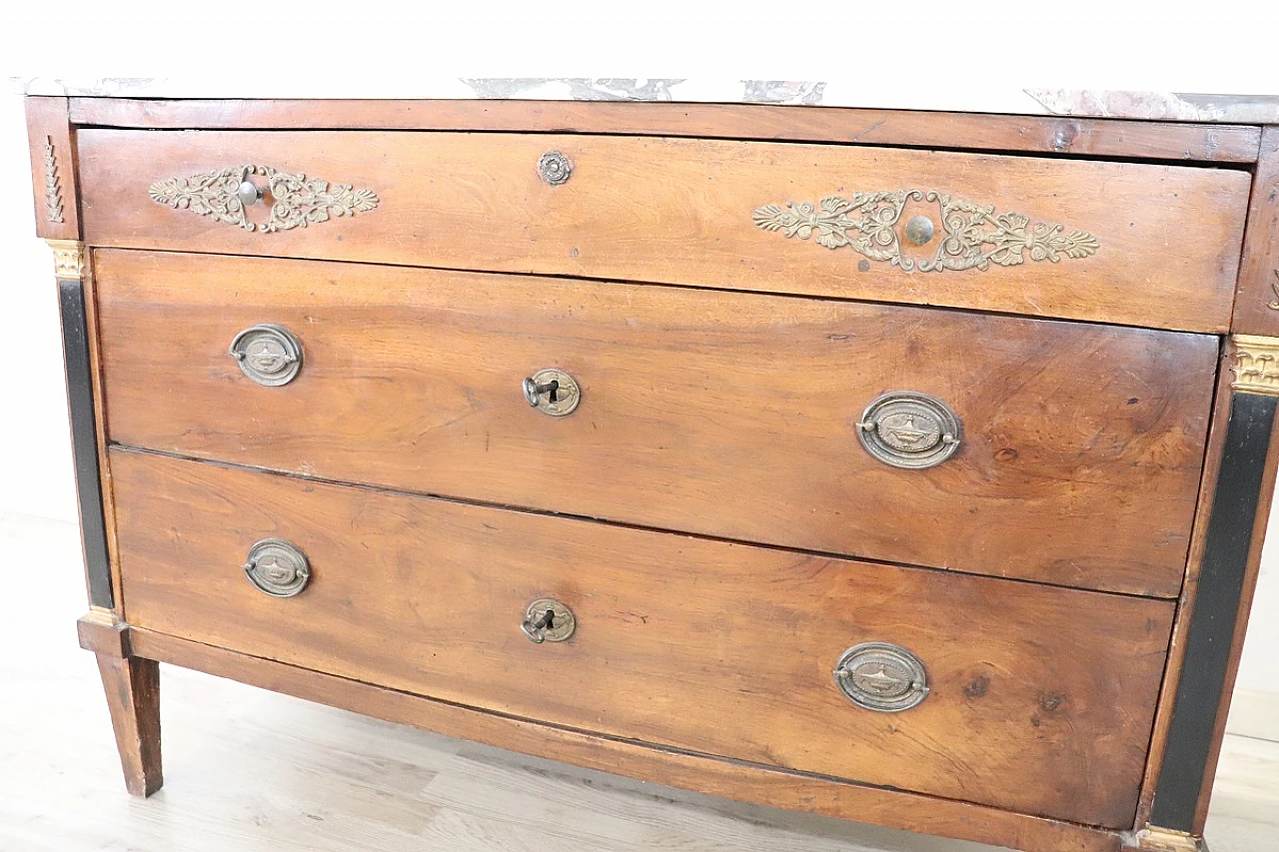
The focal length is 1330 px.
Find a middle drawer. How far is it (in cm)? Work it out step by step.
Pixel: (685, 413)
Opposite edges: (103, 343), (1200, 465)
Apparent size = √((1200 − 103)² + (465 − 343)²) = 1104 px
True size ≈ 100.3 cm
Distance = focal length × true size ÷ apparent size = 1330 × 100.3 ÷ 1104 = 120.8 cm
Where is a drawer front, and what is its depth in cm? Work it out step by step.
Pixel: (694, 219)
Opposite edges: (86, 183), (1232, 246)
Apparent size = √((1232 − 86)² + (246 − 183)²) = 1148 px
True size ≈ 100.0 cm
Distance = focal length × true size ÷ apparent size = 1330 × 100.0 ÷ 1148 = 115.9 cm
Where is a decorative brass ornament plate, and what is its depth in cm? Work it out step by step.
Pixel: (957, 226)
Opposite edges: (754, 215), (1097, 246)
Apparent size = √((1097 − 754)² + (246 − 215)²) = 344 px
True size ≈ 28.8 cm
Distance = focal length × true size ÷ apparent size = 1330 × 28.8 ÷ 344 = 111.3 cm
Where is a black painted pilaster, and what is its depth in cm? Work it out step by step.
Pixel: (86, 441)
Opposite edges: (68, 281), (104, 608)
Apparent size = √((104 − 68)² + (608 − 281)²) = 329 px
True size ≈ 35.6 cm
Distance = focal length × true size ÷ apparent size = 1330 × 35.6 ÷ 329 = 143.9 cm
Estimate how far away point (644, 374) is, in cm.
121.0
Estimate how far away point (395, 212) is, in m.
1.251
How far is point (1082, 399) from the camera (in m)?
1.117
